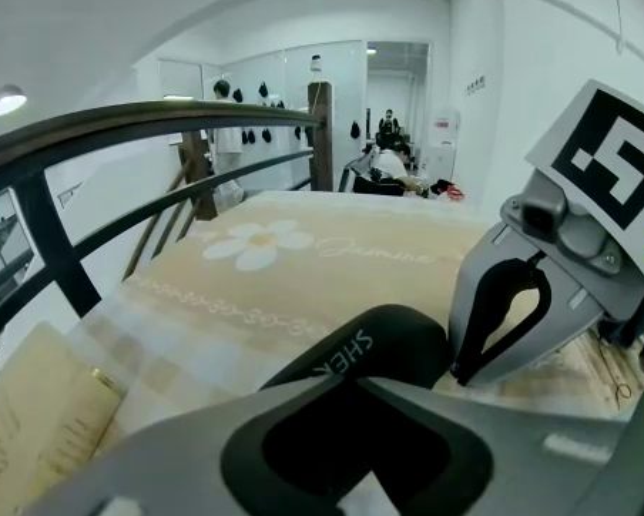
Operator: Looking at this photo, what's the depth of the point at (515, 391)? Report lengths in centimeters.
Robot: 10.9 cm
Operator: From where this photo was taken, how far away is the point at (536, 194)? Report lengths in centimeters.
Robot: 8.0 cm
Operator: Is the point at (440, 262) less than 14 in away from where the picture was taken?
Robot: yep
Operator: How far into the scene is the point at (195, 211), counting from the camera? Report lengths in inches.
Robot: 85.7 in
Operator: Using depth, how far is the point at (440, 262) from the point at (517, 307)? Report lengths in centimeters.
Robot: 11.5 cm
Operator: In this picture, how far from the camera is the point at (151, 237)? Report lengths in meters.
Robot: 1.680 m
